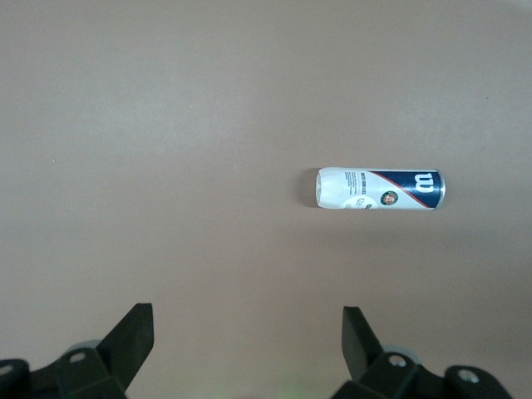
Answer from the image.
How long is the can, as best you can tell? Report lengths in mm. No need to be exact. Answer in JSON. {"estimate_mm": 219}
Set the gripper width for the can: how wide is it? Report lengths in mm. No need to be exact. Answer in JSON. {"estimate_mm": 68}
Range to the can? Report lengths in mm. No need to be exact. Answer in JSON. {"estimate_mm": 547}
